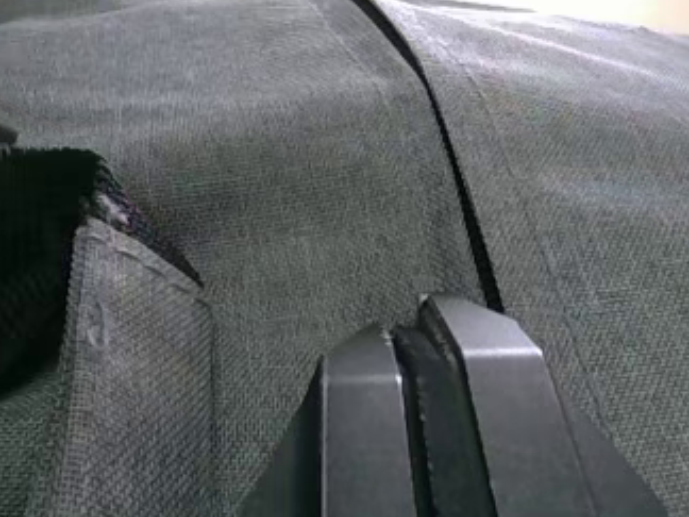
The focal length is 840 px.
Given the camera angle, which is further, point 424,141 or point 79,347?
point 424,141

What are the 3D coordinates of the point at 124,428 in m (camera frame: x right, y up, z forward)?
(-0.023, -0.018, 0.086)

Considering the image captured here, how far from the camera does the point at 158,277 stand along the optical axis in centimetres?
10.7

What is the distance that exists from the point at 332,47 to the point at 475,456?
110mm

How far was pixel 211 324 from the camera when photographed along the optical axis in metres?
0.110

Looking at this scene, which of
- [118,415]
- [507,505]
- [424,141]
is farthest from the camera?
[424,141]

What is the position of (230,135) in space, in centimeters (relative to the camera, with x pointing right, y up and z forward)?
(-1.8, 1.9, 13.3)

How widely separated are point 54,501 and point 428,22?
0.125 meters

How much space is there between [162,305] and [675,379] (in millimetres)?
64

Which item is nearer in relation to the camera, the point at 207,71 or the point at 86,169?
the point at 86,169

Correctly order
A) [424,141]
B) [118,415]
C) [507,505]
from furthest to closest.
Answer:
[424,141] → [118,415] → [507,505]

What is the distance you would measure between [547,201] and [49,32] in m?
0.106

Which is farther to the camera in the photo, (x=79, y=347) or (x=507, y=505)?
(x=79, y=347)

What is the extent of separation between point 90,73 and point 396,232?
6.9 centimetres

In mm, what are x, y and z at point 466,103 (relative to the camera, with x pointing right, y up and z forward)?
(20, 26, 140)

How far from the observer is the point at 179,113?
0.138 m

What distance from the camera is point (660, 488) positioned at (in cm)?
8.8

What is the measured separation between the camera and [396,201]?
125mm

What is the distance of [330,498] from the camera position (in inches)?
2.46

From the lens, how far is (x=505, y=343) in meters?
0.079

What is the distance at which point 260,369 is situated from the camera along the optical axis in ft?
0.344

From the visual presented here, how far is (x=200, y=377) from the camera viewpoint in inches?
3.98

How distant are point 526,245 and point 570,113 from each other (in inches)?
1.43
